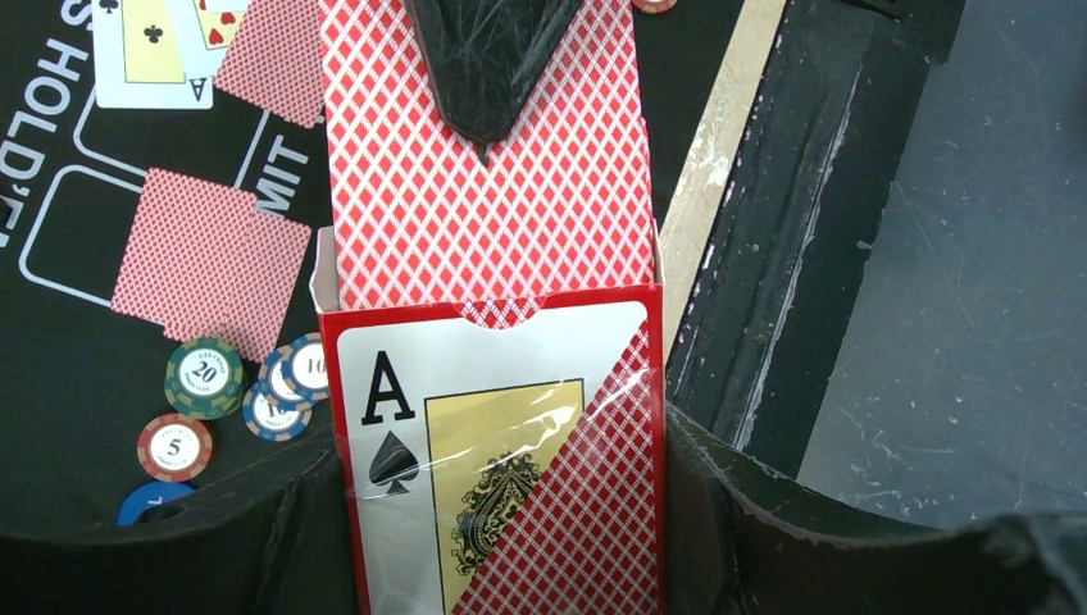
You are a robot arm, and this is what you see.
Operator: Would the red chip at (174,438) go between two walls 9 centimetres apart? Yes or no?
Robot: Yes
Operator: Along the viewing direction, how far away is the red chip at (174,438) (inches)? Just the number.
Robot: 12.3
